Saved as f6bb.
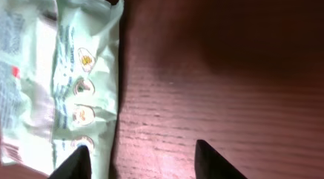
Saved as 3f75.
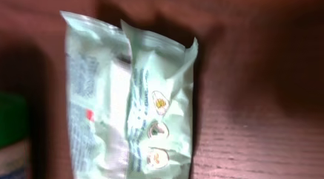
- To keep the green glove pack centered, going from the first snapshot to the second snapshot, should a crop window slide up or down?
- Down.
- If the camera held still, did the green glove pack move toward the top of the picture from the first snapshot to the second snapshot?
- No.
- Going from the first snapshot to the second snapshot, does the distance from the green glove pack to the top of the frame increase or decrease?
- Increase.
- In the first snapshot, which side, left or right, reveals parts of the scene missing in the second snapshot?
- Right.
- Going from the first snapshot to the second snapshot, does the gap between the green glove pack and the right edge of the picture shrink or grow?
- Shrink.
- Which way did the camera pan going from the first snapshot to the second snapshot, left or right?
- Left.
